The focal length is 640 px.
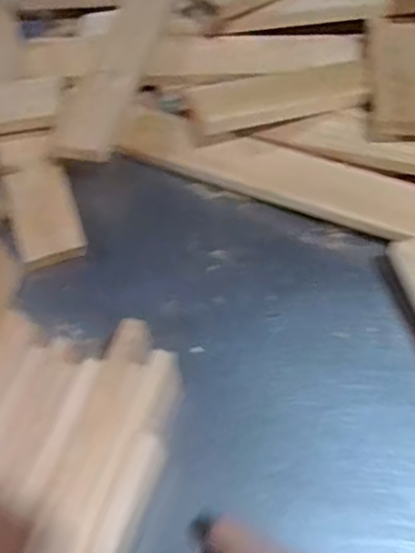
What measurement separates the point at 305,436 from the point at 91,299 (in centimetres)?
27.1

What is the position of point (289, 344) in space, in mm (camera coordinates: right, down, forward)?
(88, 73, 674)

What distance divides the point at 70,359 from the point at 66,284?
140 mm

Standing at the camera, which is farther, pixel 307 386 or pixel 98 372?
pixel 307 386

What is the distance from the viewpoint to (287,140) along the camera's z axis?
778 mm

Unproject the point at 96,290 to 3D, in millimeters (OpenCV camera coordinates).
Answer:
(-122, 15, 705)

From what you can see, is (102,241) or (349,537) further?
(102,241)

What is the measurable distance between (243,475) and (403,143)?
1.402 ft

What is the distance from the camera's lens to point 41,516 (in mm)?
512

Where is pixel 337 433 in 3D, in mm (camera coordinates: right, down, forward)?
(126, 152, 615)

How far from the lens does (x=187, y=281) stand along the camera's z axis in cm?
71.4

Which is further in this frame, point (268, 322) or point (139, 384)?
point (268, 322)

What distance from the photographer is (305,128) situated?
77.6cm

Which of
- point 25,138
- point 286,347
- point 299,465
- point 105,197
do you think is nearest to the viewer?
point 299,465

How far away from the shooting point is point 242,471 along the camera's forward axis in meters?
0.597

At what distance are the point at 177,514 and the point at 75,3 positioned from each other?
27.92 inches

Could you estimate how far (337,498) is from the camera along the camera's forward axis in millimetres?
584

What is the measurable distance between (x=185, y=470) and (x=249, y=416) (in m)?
0.083

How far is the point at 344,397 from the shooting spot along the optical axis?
0.635 m

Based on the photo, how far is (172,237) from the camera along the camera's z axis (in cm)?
74.1

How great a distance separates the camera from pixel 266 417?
2.057ft

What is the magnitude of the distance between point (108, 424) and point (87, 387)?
42 millimetres

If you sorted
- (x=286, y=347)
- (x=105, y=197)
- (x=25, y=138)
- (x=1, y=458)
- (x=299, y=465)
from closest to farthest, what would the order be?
(x=1, y=458), (x=299, y=465), (x=286, y=347), (x=105, y=197), (x=25, y=138)
